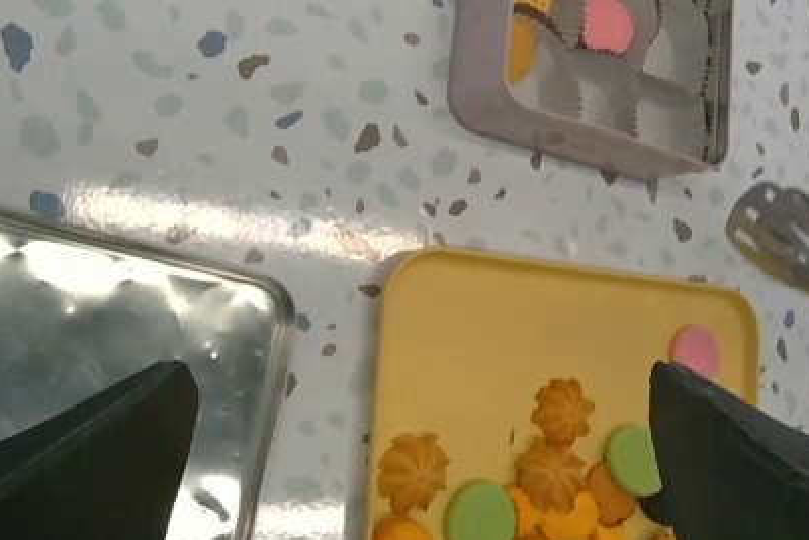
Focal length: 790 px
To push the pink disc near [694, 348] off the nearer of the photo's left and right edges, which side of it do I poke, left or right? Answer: Left.
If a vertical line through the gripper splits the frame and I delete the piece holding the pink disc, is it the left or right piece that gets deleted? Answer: Right.
